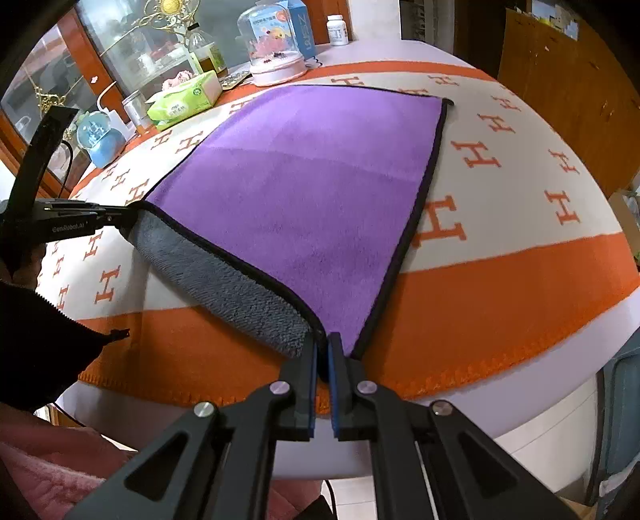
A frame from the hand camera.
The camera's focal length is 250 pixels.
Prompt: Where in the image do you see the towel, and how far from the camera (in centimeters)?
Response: column 312, row 180, 21 cm

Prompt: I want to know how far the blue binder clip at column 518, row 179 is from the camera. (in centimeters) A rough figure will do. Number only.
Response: Not in the image.

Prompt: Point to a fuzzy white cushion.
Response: No fuzzy white cushion in view.

